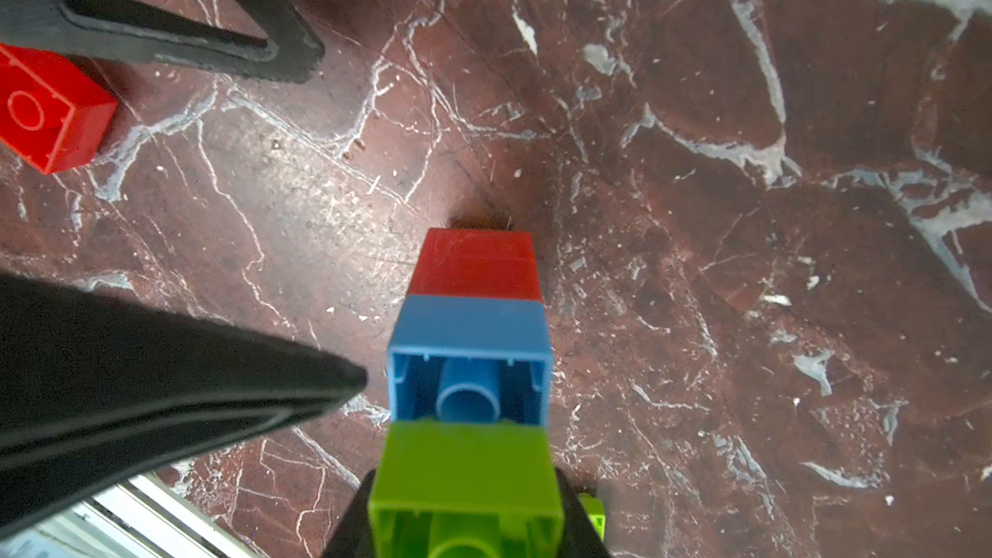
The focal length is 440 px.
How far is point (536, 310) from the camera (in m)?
0.098
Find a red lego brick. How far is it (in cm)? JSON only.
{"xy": [39, 105], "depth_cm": 15.9}
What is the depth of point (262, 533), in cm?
26.1
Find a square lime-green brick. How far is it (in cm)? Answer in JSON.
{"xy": [456, 472], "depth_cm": 7.7}
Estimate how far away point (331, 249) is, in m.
0.193
